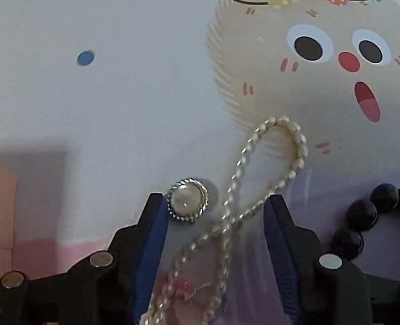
Measured from the camera, the point at column 4, row 81 is 5.9 inches away.
From the lens, the pearl brooch at column 187, row 198 is about 5.2 inches away.
The point at column 135, row 257 is at a depth of 3.3 inches.
The distance between the lens and the point at column 208, row 184 is 5.3 inches.
